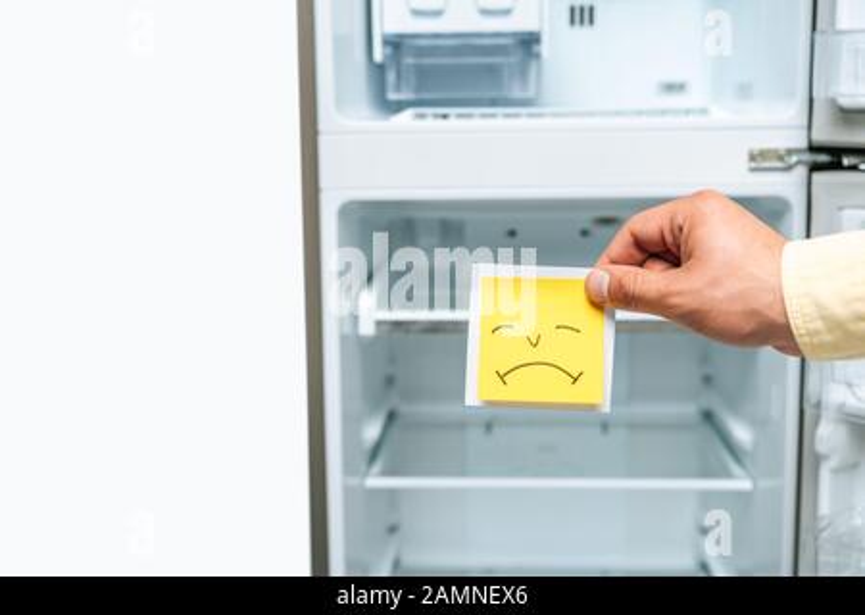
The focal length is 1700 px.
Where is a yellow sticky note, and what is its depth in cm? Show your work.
Location: (537, 341)
Endpoints: (473, 283), (608, 402)
Size in pixels = sqrt((608 - 473)**2 + (402 - 283)**2) = 180 px
Physical size ~ 10.2 cm
Depth = focal length * physical size / size in pixels = 1700 * 10.2 / 180 = 96.3 cm
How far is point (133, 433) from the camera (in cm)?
122.7
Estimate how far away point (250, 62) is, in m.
1.177
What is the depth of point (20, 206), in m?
1.206
